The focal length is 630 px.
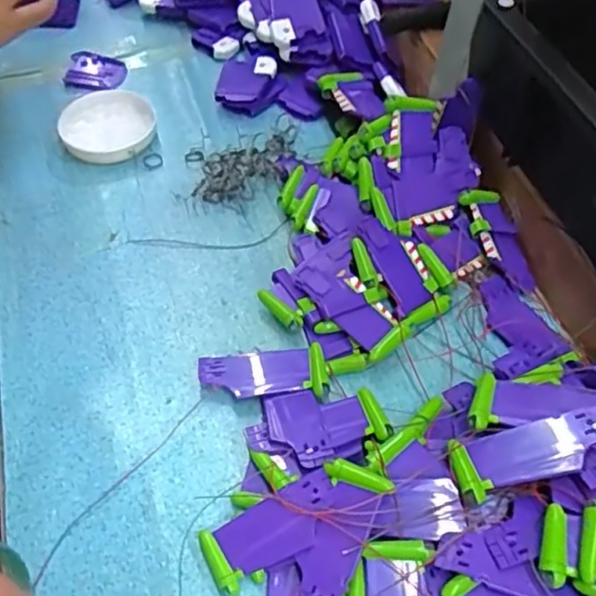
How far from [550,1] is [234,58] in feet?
1.018

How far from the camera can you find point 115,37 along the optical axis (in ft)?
2.456

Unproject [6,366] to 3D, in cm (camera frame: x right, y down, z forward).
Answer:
(-22.2, 5.2, 45.2)

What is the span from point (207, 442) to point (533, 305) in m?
0.270

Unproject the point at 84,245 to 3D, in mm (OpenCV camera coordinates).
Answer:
(-184, -44, 530)

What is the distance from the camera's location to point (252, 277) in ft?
1.684

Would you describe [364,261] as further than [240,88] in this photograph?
No

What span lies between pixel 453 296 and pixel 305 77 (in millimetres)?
285

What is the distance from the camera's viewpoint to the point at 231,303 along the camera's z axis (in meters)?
0.498

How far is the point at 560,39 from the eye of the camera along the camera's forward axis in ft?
1.676

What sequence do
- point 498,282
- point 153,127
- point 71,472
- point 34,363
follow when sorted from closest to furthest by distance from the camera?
point 71,472, point 34,363, point 498,282, point 153,127

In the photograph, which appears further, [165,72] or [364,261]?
[165,72]

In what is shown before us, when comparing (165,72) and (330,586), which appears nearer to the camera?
(330,586)

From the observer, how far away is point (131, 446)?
0.413 meters

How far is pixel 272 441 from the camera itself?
0.402 meters

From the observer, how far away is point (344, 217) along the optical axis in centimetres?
52.9

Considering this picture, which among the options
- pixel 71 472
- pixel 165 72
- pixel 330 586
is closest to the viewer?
pixel 330 586

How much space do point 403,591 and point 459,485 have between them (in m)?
0.069

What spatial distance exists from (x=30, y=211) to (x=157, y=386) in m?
0.231

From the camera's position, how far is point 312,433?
15.86 inches

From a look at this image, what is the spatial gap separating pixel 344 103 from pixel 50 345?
336 mm

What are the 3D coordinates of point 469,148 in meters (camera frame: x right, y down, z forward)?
(0.138, -0.119, 0.553)

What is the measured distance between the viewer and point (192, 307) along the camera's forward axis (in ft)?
1.615
